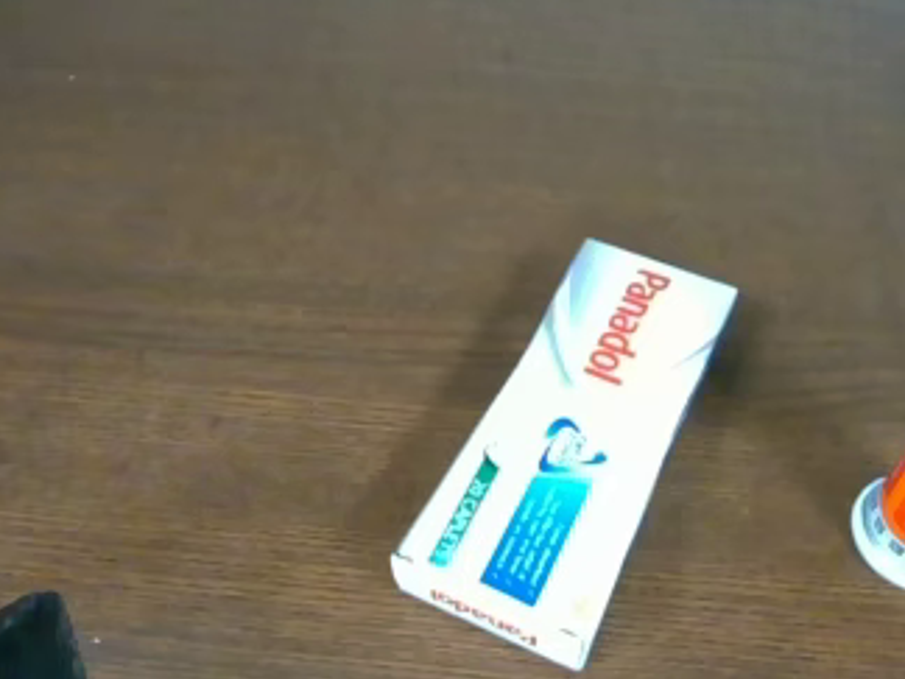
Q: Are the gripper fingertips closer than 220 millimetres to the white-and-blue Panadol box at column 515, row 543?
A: yep
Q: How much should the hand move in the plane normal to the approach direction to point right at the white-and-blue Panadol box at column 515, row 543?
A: 2 millimetres left; 71 millimetres down
